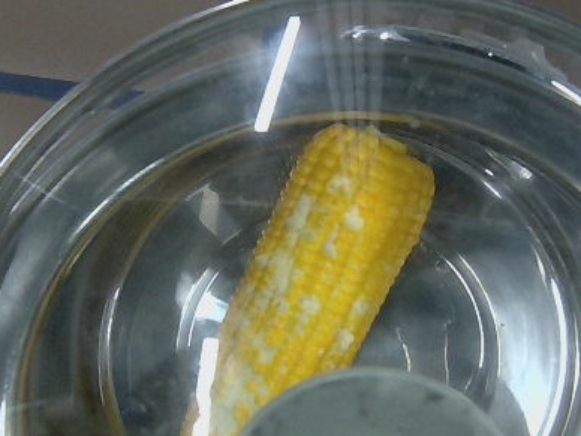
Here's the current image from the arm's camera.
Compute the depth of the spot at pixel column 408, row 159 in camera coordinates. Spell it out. Twenty-three centimetres
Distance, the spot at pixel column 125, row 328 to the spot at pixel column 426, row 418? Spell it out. Eleven centimetres
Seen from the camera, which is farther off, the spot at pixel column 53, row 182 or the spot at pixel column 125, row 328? The spot at pixel column 125, row 328
